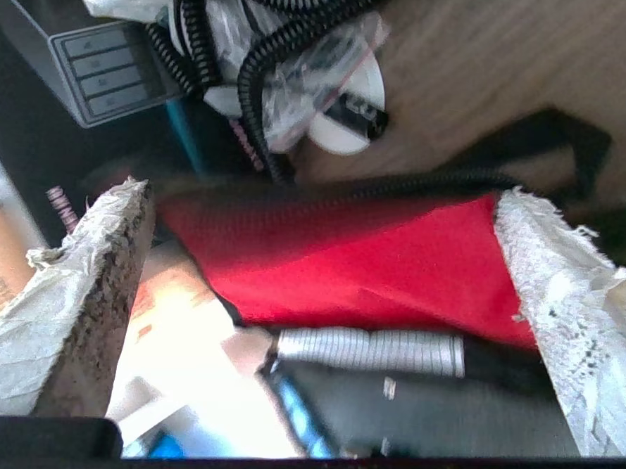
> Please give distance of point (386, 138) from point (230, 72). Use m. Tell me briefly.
Looks like 0.161 m.
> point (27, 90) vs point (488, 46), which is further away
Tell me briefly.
Point (27, 90).
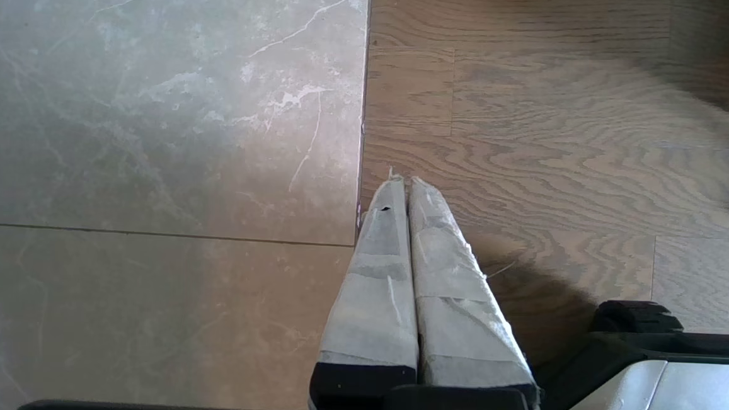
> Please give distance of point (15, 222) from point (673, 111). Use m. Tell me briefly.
Looks like 0.999 m.
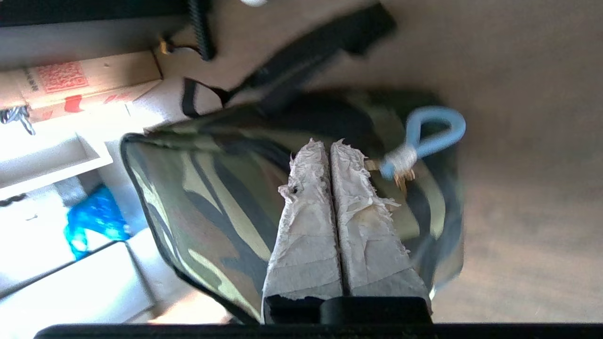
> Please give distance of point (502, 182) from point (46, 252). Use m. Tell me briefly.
Looks like 2.455 m.
